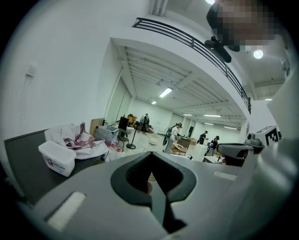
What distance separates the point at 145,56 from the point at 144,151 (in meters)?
3.208

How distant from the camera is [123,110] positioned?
446.0 centimetres

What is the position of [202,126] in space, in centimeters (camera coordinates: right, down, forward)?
(404.4, 65.3, 471.9)

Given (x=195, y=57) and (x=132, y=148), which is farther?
(x=132, y=148)

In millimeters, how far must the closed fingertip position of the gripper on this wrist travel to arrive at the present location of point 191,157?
1540

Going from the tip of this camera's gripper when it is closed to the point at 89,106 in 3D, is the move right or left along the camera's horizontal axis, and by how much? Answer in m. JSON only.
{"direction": "left", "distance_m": 1.211}

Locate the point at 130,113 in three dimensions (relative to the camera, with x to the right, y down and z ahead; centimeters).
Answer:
(-146.6, -37.7, 508.3)

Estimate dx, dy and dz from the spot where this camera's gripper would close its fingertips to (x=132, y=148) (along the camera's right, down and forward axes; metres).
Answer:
(-0.708, 1.159, 2.534)

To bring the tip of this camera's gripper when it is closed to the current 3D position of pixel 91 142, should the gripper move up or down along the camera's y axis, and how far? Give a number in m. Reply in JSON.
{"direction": "down", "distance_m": 0.108}

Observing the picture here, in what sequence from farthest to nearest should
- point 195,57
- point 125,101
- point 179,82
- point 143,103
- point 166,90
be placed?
point 143,103 → point 125,101 → point 166,90 → point 179,82 → point 195,57

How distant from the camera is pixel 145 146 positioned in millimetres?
3245

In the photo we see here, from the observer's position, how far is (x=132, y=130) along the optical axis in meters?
4.376

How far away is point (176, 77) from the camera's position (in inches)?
78.96

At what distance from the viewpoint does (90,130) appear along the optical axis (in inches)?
52.22

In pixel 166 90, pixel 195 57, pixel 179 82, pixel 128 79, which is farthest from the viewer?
pixel 128 79

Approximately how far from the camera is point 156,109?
522.3 centimetres

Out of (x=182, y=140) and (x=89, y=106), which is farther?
(x=182, y=140)

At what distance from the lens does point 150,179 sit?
4.103ft

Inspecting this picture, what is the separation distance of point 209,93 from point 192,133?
3.670m

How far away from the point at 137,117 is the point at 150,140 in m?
2.005

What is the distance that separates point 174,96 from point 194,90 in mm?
1307

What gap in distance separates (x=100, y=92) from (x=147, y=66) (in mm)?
1513

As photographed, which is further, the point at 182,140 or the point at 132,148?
the point at 182,140

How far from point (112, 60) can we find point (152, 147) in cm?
363.7

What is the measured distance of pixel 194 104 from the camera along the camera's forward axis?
361.8 cm

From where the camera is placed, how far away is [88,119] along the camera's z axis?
46.77 inches

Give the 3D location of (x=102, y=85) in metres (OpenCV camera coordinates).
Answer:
(-1.084, -0.723, 1.326)
